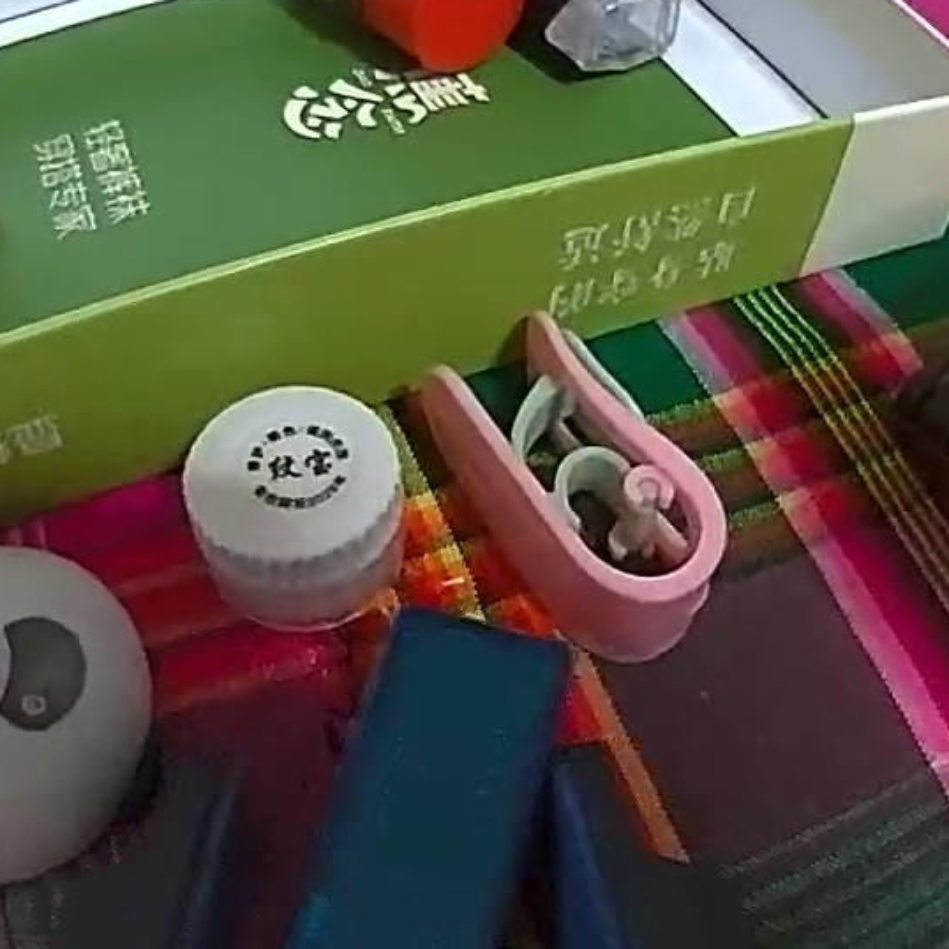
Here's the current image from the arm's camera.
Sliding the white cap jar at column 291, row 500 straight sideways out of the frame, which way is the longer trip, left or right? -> right
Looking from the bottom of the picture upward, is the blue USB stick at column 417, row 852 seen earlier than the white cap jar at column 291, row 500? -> yes
